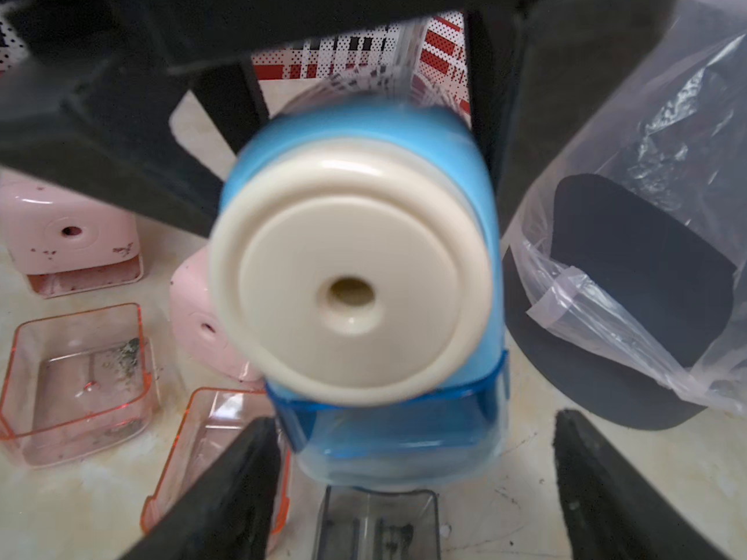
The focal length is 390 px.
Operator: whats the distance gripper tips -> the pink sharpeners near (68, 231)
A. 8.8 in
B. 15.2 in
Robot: A. 8.8 in
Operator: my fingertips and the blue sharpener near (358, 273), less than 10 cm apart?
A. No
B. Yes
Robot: B. Yes
